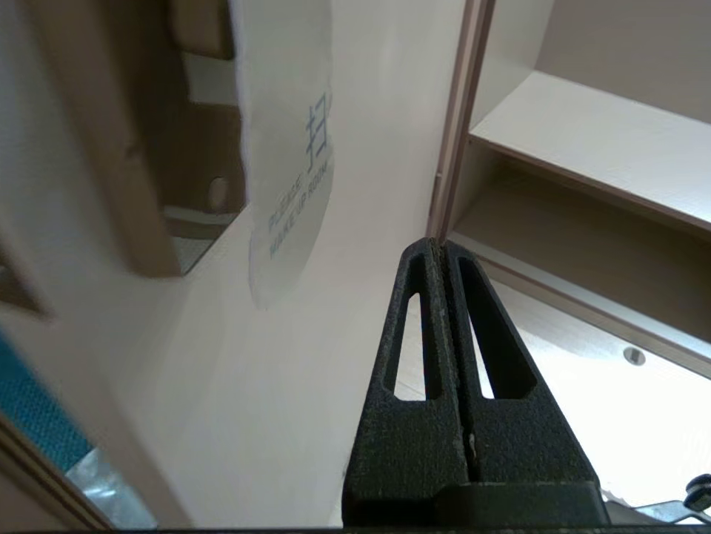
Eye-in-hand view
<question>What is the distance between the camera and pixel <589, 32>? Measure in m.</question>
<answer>Somewhere near 1.25 m.</answer>
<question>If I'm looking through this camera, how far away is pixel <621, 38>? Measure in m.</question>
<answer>Estimated at 1.22 m.</answer>
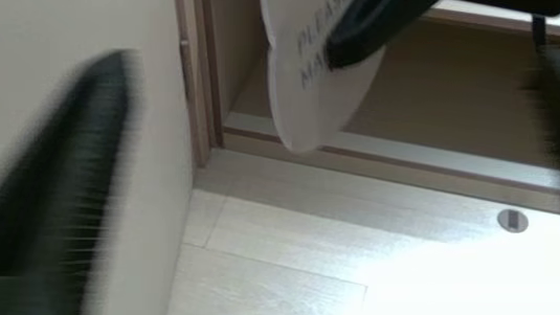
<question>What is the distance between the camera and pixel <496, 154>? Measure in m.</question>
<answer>Somewhere near 1.32 m.</answer>
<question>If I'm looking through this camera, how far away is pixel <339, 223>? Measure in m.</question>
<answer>Estimated at 1.25 m.</answer>
